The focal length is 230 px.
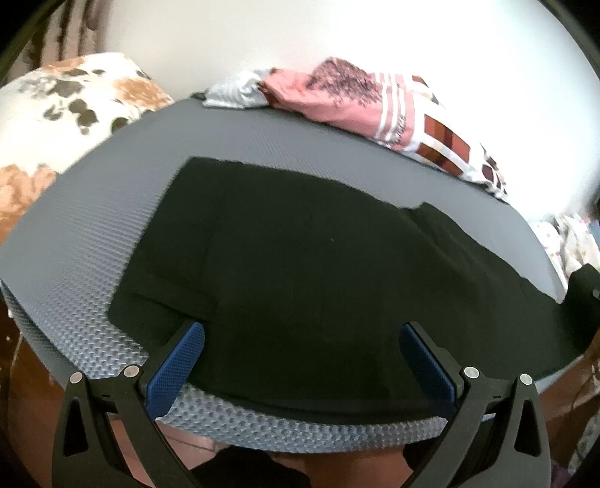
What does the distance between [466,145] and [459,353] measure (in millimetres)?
542

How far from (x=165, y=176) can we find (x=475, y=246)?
0.395 meters

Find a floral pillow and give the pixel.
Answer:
(67, 101)

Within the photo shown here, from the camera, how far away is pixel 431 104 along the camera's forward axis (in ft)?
1.293

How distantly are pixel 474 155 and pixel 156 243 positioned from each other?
0.685 m

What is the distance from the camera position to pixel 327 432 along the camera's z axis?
0.342 feet

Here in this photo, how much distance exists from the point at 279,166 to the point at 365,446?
0.300 m

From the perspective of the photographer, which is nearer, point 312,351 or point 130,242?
point 312,351

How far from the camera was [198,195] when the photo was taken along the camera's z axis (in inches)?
5.72

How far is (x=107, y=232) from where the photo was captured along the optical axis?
156 millimetres

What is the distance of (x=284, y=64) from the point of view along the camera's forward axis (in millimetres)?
461

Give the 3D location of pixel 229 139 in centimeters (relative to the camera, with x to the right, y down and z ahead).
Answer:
(-10.8, -17.3, 31.1)

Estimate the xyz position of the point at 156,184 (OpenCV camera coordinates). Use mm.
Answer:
(-157, -75, 210)

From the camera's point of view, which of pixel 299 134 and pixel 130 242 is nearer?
pixel 130 242

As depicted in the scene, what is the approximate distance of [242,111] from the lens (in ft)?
1.395

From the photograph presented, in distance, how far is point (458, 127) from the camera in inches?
16.26

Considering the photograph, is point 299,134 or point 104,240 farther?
point 299,134

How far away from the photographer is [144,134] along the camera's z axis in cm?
28.9
